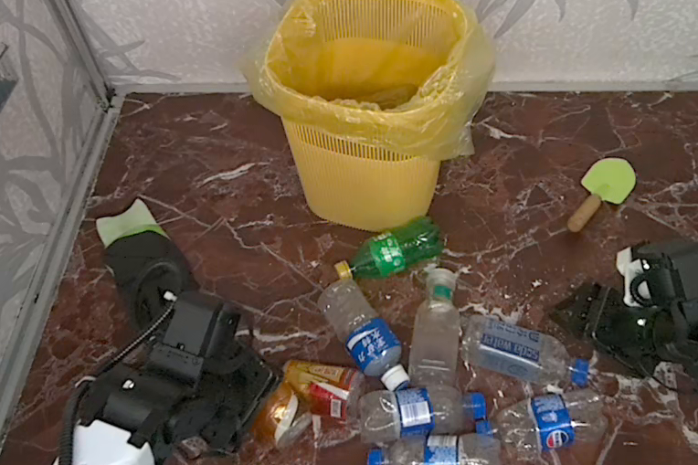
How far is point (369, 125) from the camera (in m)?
0.800
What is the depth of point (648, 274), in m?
0.699
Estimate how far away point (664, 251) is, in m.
0.673
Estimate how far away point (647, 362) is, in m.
0.719
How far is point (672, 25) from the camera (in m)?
1.199
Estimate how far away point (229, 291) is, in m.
0.981
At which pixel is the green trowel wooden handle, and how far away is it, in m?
(613, 179), 1.107 m
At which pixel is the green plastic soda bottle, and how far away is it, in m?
(420, 241), 0.973 m
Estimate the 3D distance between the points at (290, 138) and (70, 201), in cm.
46.0
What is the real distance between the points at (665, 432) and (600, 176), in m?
0.407
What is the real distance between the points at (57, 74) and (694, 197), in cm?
108.1
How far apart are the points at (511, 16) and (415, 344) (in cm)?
59.9
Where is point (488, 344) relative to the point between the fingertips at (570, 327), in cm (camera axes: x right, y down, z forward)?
-10.3, 2.5, 1.0
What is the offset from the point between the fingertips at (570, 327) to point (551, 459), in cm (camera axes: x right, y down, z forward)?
-3.0, 15.6, -2.6
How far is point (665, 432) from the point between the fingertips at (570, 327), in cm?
17.9
